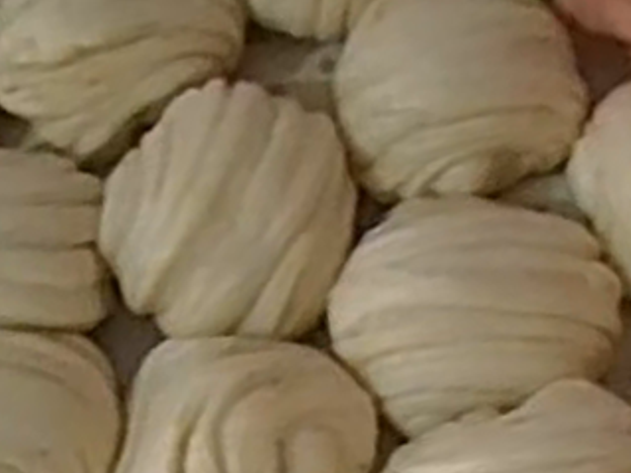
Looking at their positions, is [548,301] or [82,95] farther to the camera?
[82,95]

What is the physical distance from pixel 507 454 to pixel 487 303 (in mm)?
60

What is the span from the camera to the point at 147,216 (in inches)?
21.26

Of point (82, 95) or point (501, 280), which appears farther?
point (82, 95)

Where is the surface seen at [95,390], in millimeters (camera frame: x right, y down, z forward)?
(-79, 56, 540)

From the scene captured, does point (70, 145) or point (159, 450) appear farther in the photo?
point (70, 145)

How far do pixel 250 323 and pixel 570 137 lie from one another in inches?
5.68

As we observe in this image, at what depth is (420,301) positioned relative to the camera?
51.4cm

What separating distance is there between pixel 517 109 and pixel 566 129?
0.074 ft

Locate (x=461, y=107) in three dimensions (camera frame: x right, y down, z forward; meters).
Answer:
(0.055, -0.049, 0.552)

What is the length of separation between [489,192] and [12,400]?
7.63 inches

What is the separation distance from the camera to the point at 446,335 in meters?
0.513

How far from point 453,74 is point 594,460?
159 millimetres

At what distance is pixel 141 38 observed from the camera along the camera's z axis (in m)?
0.567

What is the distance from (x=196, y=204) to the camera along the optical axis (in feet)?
1.753

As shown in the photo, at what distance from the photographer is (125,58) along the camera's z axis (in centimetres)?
56.5

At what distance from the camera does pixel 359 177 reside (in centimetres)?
56.8

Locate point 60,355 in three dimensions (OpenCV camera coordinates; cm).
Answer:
(-9.1, 4.3, 53.5)

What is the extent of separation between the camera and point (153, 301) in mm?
543

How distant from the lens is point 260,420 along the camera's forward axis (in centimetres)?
49.9

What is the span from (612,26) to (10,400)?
26.2 centimetres
